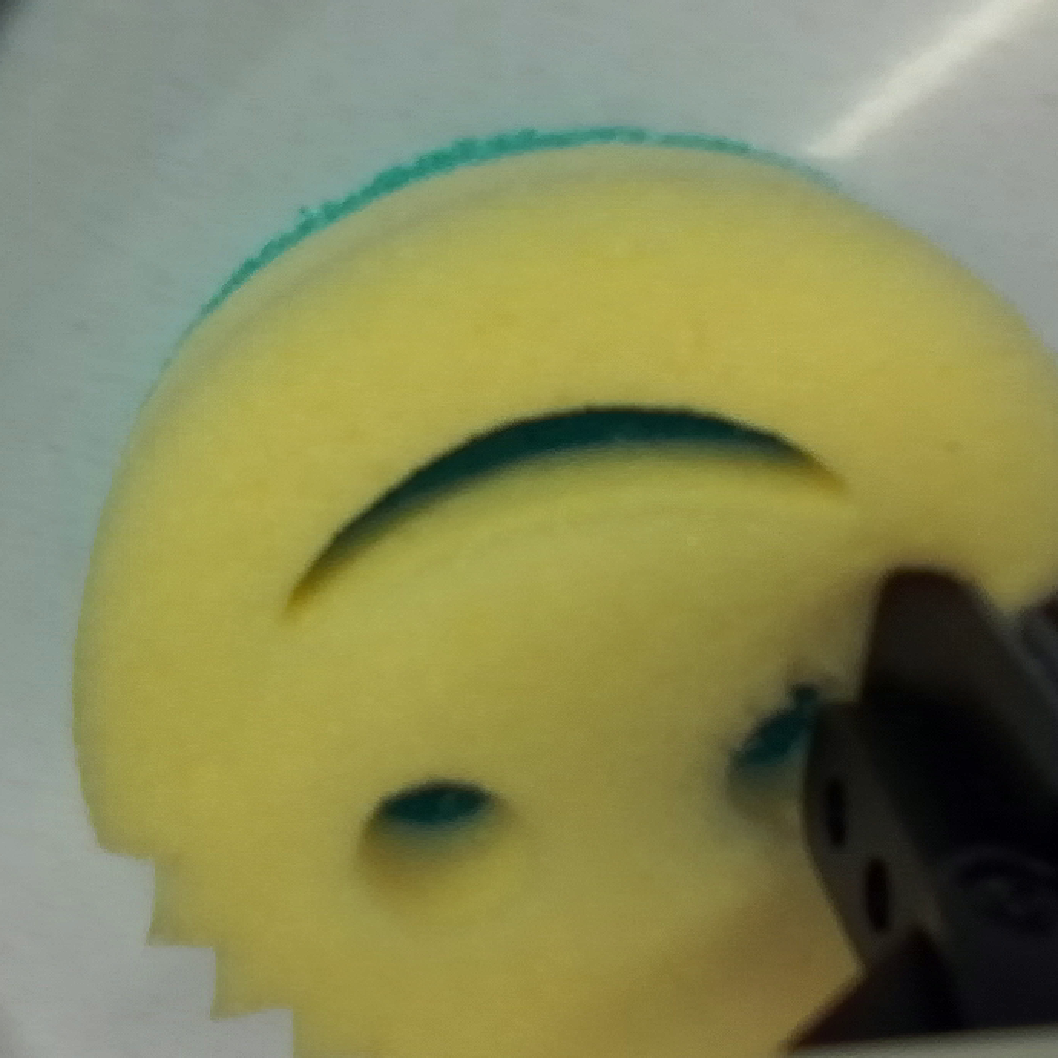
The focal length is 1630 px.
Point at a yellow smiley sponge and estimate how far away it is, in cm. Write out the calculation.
Pixel: (572, 419)
Edge pixels: (296, 1041), (795, 168)
Apparent span = √((795 - 296)² + (1041 - 168)²) = 1006 px
Physical span ≈ 9.9 cm
Depth = focal length · physical span / apparent span = 1630 · 9.9 / 1006 = 16.0 cm
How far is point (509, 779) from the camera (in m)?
0.157
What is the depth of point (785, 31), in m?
0.159
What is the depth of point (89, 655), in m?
0.152
